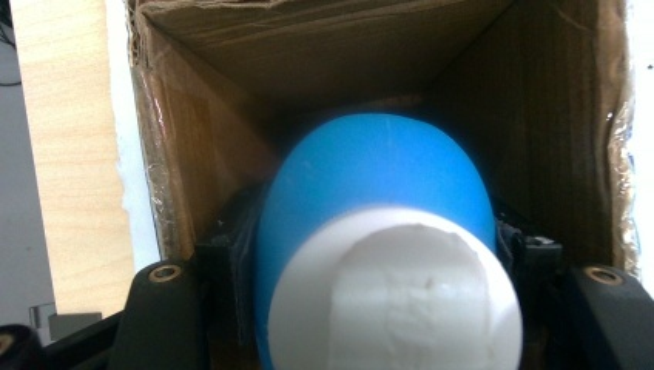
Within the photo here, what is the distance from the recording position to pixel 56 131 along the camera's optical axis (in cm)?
26.7

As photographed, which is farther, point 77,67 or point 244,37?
point 77,67

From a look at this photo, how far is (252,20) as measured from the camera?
0.257 ft

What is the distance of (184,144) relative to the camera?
8.1 centimetres

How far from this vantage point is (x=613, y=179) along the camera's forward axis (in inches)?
2.69

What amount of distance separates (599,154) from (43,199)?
35.3 centimetres

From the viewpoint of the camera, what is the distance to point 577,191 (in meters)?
0.08

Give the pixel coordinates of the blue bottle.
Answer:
[378, 185]

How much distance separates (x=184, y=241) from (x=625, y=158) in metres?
0.09

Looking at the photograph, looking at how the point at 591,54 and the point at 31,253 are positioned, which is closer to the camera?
the point at 591,54

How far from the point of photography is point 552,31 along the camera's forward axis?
0.262 ft

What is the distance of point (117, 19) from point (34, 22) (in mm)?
79

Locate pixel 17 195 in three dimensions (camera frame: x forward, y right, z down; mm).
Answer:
(971, -906, 28)

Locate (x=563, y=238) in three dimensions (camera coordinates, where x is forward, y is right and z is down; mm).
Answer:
(72, 51, 11)

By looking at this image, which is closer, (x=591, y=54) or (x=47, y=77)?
(x=591, y=54)

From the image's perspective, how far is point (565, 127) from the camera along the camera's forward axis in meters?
0.08

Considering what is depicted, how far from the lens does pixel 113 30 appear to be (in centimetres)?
25.0
